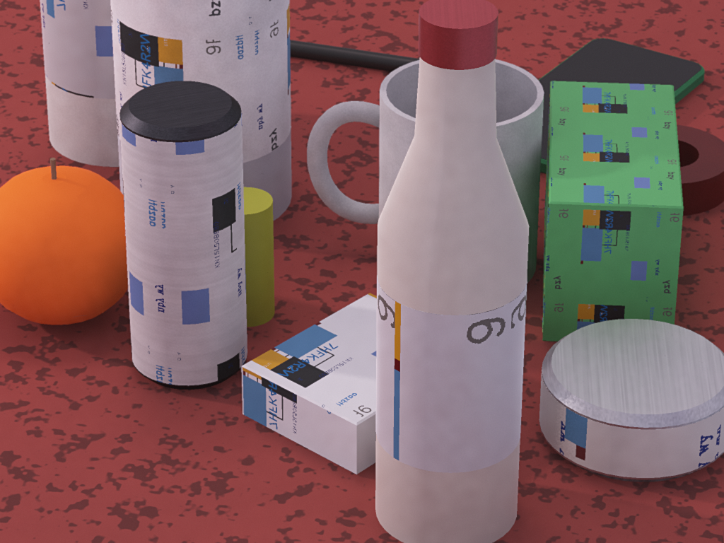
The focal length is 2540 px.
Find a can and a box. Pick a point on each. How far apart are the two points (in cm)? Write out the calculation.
Can: at (184, 233), depth ≈ 110.9 cm
Box: at (611, 206), depth ≈ 115.2 cm
Offset in the image plane ≈ 19.1 cm
Depth offset = 115.2 − 110.9 = 4.3 cm
Distance = √(offset in the image plane² + depth offset²) = √(19.1² + 4.3²) = 19.6 cm
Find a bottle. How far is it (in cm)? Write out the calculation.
Position in the image: (451, 300)
Edges: (377, 270), (527, 272)
Span in pixels = √((527 − 377)² + (272 − 270)²) = 150 px
Physical span ≈ 5.9 cm
Depth = focal length × physical span / span in pixels = 2540 × 5.9 / 150 = 99.9 cm
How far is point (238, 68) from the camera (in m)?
1.231
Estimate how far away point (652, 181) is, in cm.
117.0
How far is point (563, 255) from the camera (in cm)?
116.7
